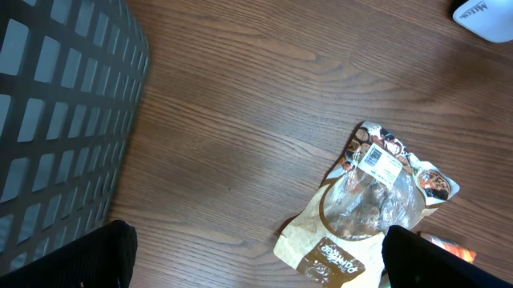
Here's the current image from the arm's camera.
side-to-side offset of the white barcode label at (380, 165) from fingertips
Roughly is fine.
Right: 6 inches.
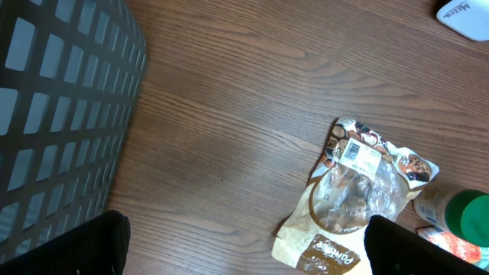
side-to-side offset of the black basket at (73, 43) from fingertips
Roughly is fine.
Left: 5 inches.
